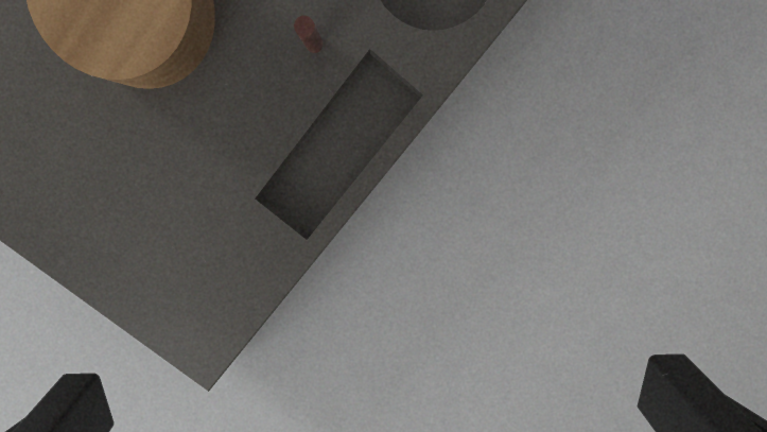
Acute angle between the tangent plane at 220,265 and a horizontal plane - 0°
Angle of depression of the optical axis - 83°
